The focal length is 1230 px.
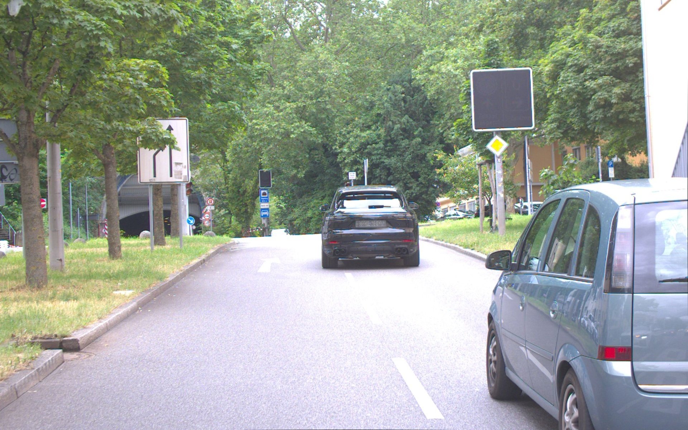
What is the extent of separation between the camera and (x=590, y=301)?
6.22 meters

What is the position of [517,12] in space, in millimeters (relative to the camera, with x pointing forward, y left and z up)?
(39017, -5585, 6257)

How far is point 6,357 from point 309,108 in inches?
2433

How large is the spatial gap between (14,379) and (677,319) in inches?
227

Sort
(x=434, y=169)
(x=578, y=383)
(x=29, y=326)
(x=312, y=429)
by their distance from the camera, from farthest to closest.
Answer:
(x=434, y=169) > (x=29, y=326) > (x=312, y=429) > (x=578, y=383)

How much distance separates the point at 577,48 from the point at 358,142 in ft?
131

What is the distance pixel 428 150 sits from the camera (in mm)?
67778

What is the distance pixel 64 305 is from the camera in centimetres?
1567

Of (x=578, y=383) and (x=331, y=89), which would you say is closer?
(x=578, y=383)

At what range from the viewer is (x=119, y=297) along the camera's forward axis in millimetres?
16496

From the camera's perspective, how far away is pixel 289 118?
231 ft

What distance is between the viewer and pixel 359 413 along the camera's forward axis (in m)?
8.71

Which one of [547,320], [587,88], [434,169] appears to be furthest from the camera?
[434,169]

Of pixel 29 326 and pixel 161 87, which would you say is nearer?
pixel 29 326

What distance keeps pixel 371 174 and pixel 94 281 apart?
5073cm

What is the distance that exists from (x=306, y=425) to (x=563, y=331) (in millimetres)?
2146

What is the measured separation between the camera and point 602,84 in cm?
3002

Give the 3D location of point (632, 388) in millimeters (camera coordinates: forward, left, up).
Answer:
(5490, -1299, -789)

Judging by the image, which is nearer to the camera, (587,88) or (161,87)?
(161,87)

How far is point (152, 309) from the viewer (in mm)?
16494

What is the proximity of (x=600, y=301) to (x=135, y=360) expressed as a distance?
6.12 metres

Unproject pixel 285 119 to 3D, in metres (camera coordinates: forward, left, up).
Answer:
(69.75, 3.18, 5.12)

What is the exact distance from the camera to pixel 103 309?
14.7 m
